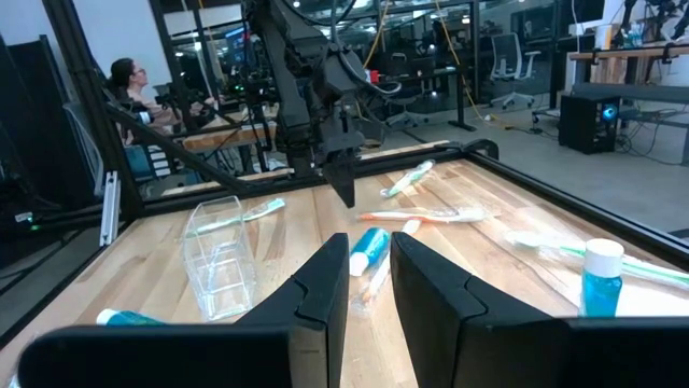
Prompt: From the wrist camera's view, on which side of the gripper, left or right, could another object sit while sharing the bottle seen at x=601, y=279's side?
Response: right

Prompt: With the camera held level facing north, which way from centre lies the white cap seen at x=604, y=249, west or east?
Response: east

